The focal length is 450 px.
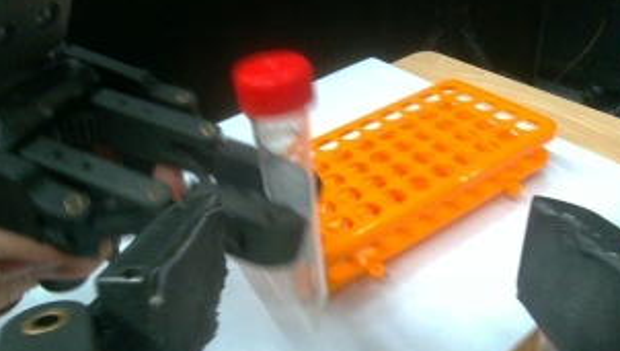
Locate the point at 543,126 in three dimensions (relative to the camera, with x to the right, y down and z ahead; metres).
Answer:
(0.183, -0.039, 0.345)

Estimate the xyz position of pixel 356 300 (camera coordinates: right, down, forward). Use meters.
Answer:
(0.032, 0.087, 0.302)

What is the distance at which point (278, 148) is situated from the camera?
0.422ft

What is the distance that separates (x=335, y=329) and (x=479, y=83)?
1.289 ft

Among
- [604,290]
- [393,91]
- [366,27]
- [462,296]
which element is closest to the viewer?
[604,290]

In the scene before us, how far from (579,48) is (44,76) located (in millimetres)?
1567

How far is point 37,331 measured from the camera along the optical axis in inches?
2.39

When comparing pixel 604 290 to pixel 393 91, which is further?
pixel 393 91

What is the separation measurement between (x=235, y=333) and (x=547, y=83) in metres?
1.552

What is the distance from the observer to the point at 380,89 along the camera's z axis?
543 mm

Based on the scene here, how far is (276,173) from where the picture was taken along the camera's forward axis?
0.446ft

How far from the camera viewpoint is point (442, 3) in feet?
4.980

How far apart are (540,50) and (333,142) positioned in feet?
4.437

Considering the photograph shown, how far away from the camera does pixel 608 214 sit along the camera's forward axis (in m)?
0.323

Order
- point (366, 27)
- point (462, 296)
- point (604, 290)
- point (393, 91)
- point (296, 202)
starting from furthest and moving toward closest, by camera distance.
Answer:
point (366, 27) → point (393, 91) → point (462, 296) → point (296, 202) → point (604, 290)

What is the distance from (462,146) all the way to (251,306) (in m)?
0.199

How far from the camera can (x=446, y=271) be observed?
0.309 metres

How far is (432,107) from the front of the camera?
39.6cm

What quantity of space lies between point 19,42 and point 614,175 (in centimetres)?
40.5

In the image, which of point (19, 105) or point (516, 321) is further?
point (516, 321)

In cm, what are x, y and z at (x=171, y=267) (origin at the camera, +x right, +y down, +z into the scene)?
(-2.1, 1.4, 6.9)

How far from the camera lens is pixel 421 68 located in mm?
610

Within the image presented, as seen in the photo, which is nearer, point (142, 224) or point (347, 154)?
point (142, 224)
